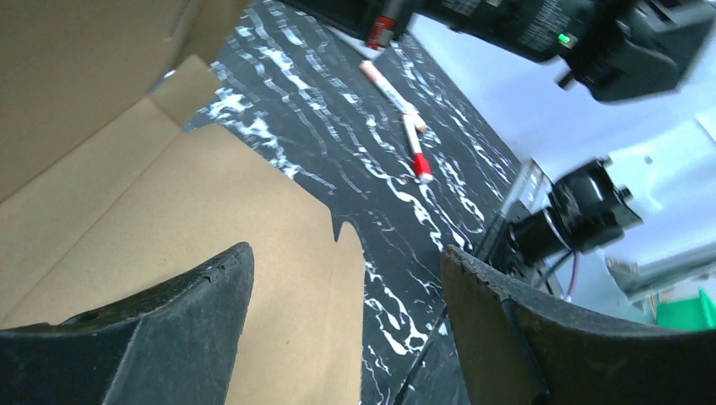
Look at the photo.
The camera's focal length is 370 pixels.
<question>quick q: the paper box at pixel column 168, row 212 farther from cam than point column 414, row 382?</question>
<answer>nope</answer>
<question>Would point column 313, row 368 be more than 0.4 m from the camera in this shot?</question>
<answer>nope</answer>
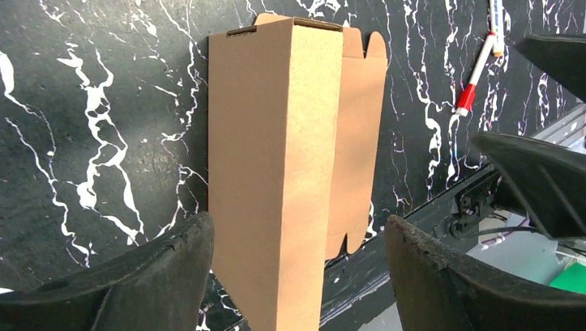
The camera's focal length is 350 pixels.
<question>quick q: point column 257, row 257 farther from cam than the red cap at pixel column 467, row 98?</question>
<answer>nope</answer>
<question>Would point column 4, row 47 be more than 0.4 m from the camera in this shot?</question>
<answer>nope</answer>
